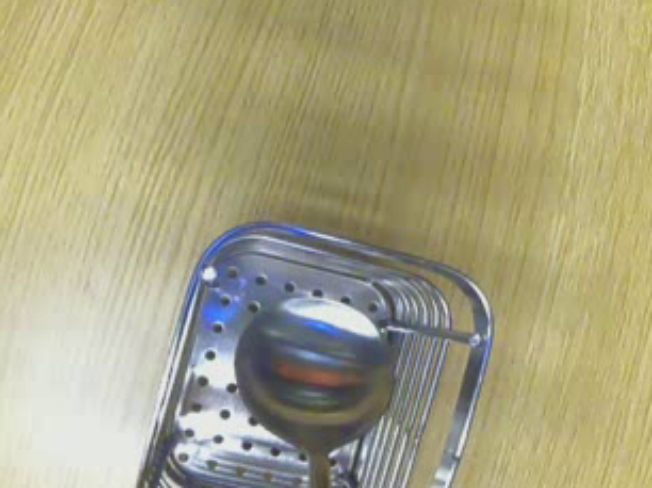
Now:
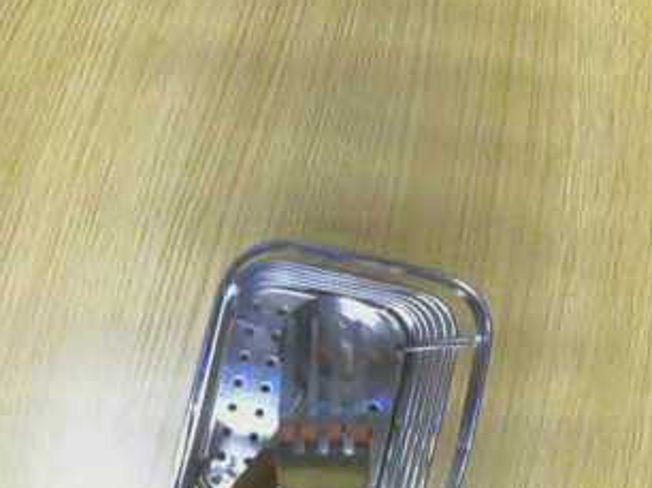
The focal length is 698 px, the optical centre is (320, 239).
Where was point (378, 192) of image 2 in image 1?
[369, 155]
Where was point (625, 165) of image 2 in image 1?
[630, 140]
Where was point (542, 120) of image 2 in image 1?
[547, 87]
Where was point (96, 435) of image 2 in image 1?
[58, 405]
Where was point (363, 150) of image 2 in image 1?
[356, 108]
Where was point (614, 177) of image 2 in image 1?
[618, 153]
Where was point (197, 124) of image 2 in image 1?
[178, 73]
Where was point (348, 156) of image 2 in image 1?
[339, 115]
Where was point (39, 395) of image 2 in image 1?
out of view
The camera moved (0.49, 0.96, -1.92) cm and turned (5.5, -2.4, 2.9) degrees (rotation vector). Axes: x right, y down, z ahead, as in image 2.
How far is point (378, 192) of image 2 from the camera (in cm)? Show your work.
In image 1: (369, 155)
Lens distortion: too large to triangulate
Depth ~ 28.8 cm
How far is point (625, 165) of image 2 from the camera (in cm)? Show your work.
In image 1: (630, 140)
Lens distortion: too large to triangulate
Depth ~ 30.2 cm
